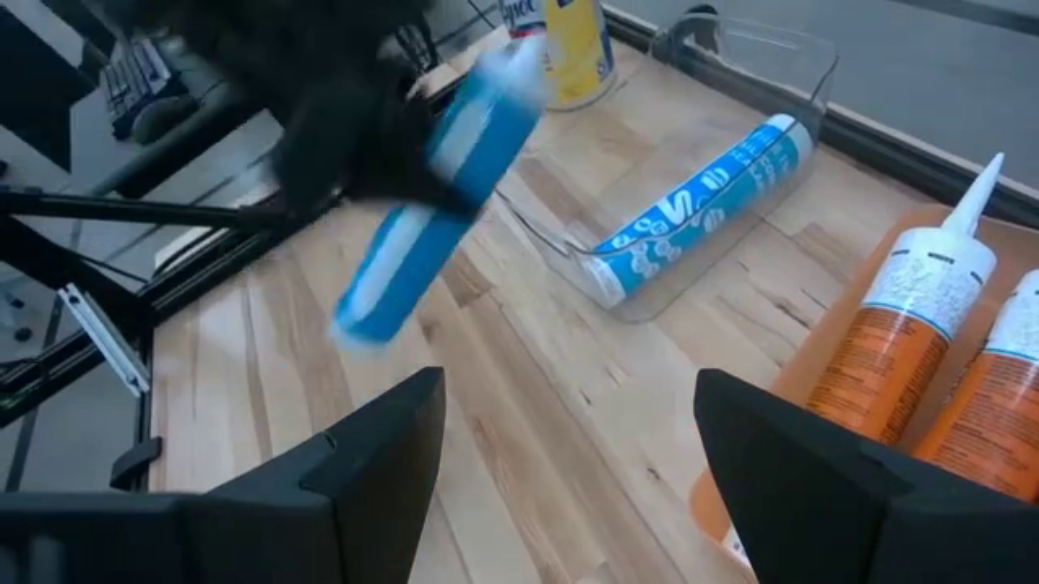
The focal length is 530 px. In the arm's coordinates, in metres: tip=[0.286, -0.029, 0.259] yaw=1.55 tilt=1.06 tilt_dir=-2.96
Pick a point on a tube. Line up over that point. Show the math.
Tube: pixel (939, 265)
Where the gripper would land: below the picture
Gap right in the picture ≈ 0.164 m
Gap up in the picture ≈ 0.137 m
Picture right, in the arm's axes = (cos(yaw), sin(yaw)) = (cos(1.55), sin(1.55)) = (0.021, 1.000)
Picture up, in the arm's axes = (-sin(yaw), cos(yaw)) = (-1.000, 0.021)
Move = gap right × picture right + gap up × picture up = 0.164 × (0.021, 1.000) + 0.137 × (-1.000, 0.021) = (-0.134, 0.167) m
New position = tip + move = (0.286, -0.029) + (-0.134, 0.167) = (0.152, 0.138) m
Length of the move = √((-0.134)² + 0.167²) = 0.214 m
Lined up before moving (within 0.02 m)? 0.214 ≥ 0.02, so no
